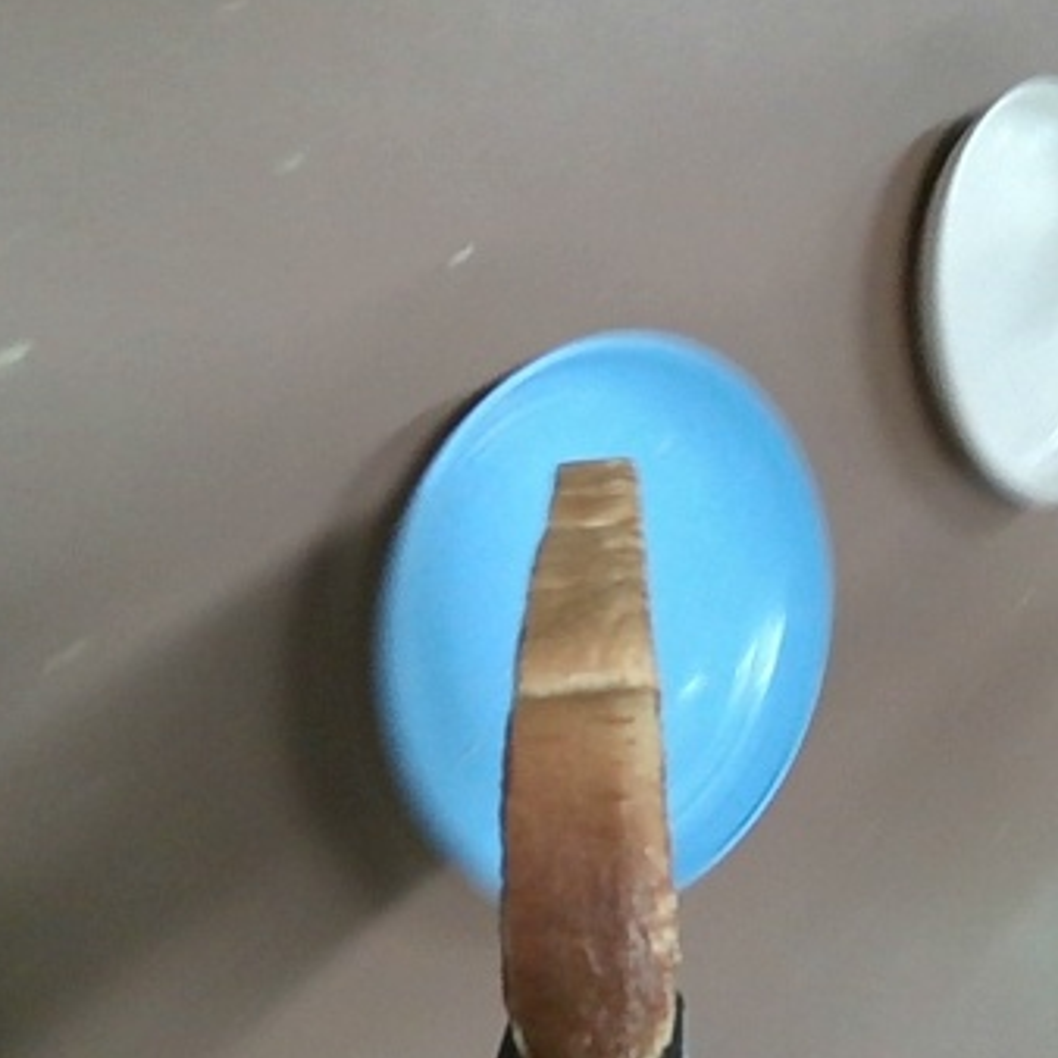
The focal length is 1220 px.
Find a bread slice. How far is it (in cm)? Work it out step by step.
Position in the image: (586, 871)
Edges: (505, 784), (662, 784)
Size in the image = 662 - 505 = 157 px
Real size ≈ 1.8 cm
Distance = focal length * real size / size in the image = 1220 * 1.8 / 157 = 14.0 cm
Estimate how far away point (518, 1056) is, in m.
0.136
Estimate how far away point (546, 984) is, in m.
0.130
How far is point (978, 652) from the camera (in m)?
0.621
